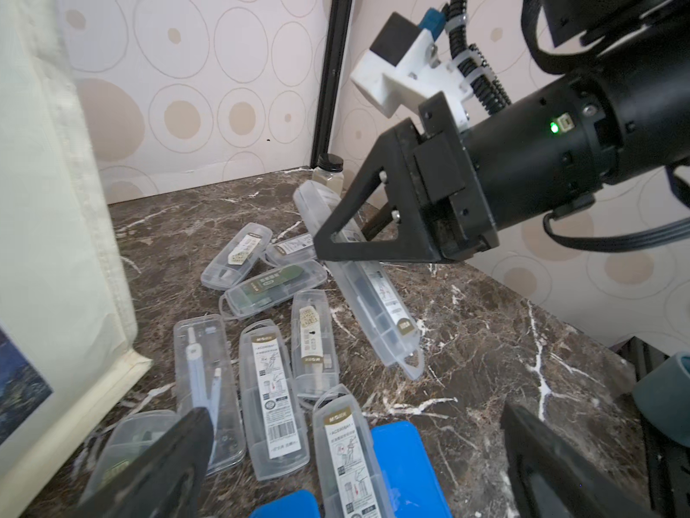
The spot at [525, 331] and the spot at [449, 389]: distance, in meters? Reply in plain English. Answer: The distance separating the spot at [525, 331] and the spot at [449, 389] is roughly 0.182 meters.
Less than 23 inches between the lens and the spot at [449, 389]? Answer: yes
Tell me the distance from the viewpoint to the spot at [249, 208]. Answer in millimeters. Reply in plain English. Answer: The spot at [249, 208] appears at a camera distance of 511 millimeters.
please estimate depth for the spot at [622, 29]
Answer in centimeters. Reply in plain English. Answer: Relative to the camera, the spot at [622, 29] sits at a depth of 11.5 centimeters.
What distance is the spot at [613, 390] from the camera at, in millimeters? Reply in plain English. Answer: The camera is separated from the spot at [613, 390] by 363 millimeters.
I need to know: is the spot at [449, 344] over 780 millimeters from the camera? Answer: no
